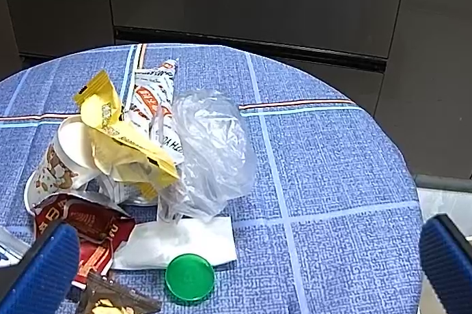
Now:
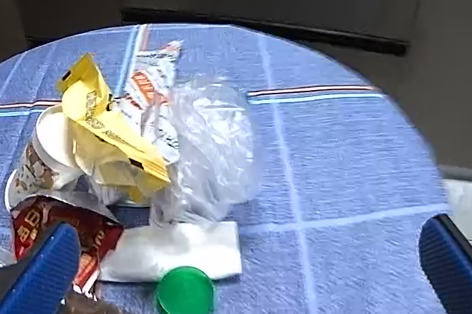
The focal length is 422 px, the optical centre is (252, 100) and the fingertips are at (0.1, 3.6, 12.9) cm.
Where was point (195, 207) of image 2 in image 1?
[197, 202]
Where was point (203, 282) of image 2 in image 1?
[204, 268]
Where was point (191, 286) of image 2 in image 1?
[194, 271]
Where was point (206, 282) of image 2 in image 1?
[207, 267]
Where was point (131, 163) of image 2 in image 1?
[148, 162]
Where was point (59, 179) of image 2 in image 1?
[78, 179]
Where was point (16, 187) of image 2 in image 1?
[36, 188]
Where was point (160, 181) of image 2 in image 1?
[172, 178]
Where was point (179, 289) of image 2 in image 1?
[184, 274]
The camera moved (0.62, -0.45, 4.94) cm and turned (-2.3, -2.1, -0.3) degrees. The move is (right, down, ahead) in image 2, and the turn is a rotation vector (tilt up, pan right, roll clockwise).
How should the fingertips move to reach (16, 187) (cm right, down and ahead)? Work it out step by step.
Same point in image 1: (36, 188)
Lens distortion: too large to triangulate
Depth ≈ 26.8 cm
Right of the camera ≈ -17.3 cm
Down from the camera ≈ 6.3 cm
Offset = (right, down, depth) - fingertips = (-17.3, 6.3, 26.8) - (0.1, 3.6, 12.9) = (-17.4, 2.7, 13.9) cm
Between the fingers? no
